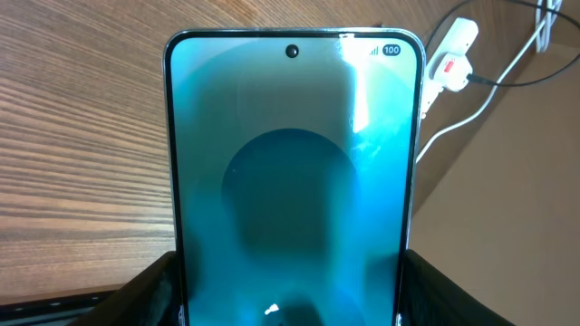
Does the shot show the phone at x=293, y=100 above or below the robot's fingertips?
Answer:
above
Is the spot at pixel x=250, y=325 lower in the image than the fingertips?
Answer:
yes
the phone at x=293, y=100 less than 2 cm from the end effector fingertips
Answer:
no
